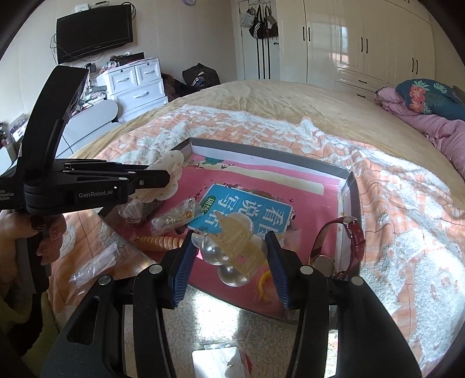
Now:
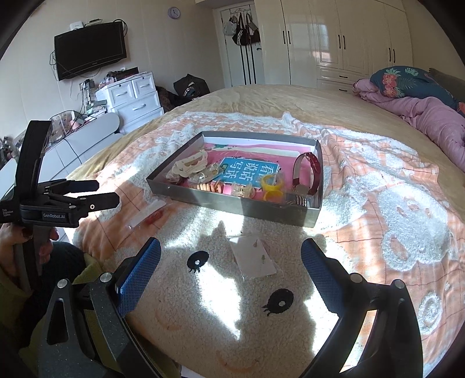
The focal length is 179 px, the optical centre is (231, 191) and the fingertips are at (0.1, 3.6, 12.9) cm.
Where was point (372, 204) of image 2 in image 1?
[408, 288]
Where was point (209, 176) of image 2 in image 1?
[180, 221]
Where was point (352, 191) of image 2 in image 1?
[391, 274]
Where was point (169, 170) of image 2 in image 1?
[129, 203]
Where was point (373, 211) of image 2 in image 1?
[407, 303]
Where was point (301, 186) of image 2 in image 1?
[323, 259]
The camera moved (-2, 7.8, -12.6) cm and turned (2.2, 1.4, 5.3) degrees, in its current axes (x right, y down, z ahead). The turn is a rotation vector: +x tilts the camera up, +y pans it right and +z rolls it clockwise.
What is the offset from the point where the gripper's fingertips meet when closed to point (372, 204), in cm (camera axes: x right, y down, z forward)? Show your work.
Match in image 1: (408, 288)
Lens distortion: too large to triangulate
Estimated depth ≈ 23.0 cm
Right of the camera ≈ 23.8 cm
Down from the camera ≈ 2.2 cm
From the fingertips = (right, down, depth) - fingertips = (23.8, 2.2, 23.0) - (0.1, 3.6, 12.9) = (23.7, -1.4, 10.1) cm
Between the fingers? no
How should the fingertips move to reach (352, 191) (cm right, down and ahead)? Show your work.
Match in image 1: (391, 274)
Lens distortion: too large to triangulate
Estimated depth ≈ 24.5 cm
Right of the camera ≈ 20.0 cm
Down from the camera ≈ 0.1 cm
From the fingertips = (right, down, depth) - fingertips = (20.0, 0.1, 24.5) - (0.1, 3.6, 12.9) = (19.9, -3.5, 11.6) cm
Between the fingers? no
